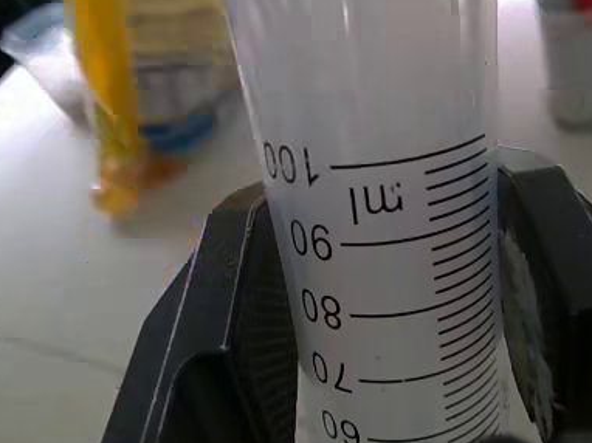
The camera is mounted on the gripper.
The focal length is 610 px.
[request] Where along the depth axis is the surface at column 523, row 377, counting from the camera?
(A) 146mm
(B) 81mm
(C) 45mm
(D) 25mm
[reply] (B)
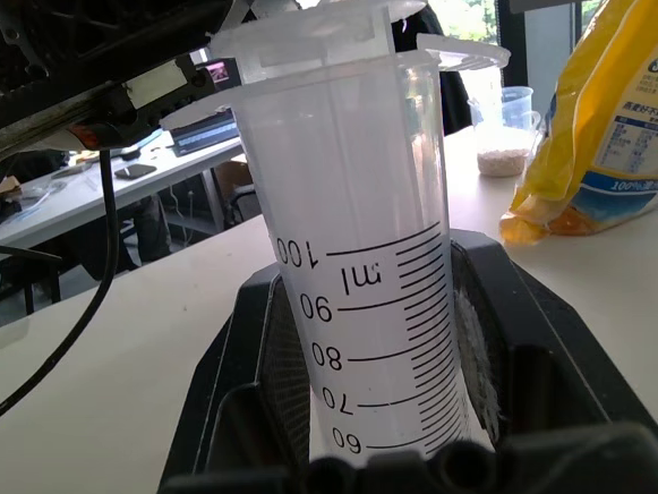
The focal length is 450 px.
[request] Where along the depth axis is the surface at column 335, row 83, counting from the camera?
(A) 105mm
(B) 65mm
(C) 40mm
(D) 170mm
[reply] (B)
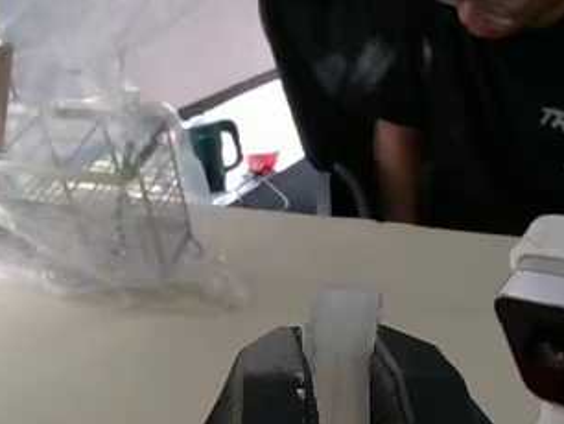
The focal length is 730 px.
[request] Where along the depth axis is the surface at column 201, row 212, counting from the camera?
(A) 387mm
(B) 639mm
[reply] (B)
